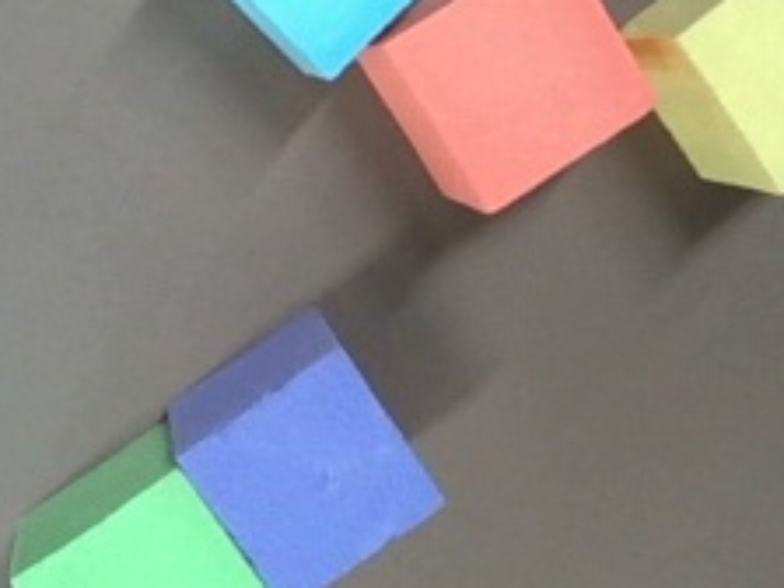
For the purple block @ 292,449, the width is 6 cm.
